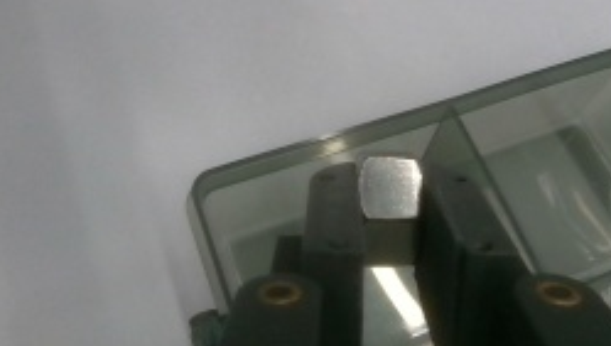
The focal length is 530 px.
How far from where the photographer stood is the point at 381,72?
18.1 centimetres

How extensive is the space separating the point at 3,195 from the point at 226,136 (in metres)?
0.065

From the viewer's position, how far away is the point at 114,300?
145mm

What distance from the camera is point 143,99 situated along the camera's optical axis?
0.564 ft

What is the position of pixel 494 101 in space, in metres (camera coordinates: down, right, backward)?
(-0.018, 0.048, -0.132)

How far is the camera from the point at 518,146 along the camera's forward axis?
0.551 feet

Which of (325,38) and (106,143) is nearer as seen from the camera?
(106,143)

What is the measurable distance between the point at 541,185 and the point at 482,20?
6.7cm

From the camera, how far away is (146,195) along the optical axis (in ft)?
0.519

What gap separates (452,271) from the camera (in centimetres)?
7.4

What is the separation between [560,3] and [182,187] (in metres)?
0.155

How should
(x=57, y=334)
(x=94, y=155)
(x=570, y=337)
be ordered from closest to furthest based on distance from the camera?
(x=570, y=337) < (x=57, y=334) < (x=94, y=155)

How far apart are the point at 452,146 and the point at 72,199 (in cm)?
10.8

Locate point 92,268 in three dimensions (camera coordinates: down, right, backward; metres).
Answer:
(0.026, -0.058, -0.149)

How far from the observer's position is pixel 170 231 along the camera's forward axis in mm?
154

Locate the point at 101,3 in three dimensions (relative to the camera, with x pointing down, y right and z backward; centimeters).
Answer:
(-5.8, -7.0, -18.7)

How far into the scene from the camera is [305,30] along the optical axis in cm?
18.6

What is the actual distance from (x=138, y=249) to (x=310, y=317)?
9.9 cm

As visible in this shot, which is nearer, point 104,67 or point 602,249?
point 602,249

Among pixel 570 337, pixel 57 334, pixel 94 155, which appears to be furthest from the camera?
pixel 94 155

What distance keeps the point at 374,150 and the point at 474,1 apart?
116 mm

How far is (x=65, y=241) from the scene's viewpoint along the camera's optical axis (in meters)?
0.152
